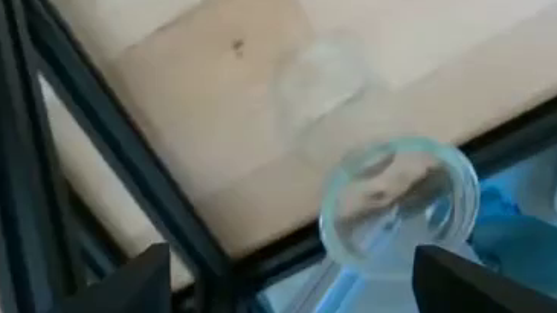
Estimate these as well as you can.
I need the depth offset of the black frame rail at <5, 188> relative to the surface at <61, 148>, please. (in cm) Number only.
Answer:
-12
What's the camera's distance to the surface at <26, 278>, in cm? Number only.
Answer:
13
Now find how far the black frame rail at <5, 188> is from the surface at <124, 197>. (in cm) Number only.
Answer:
13
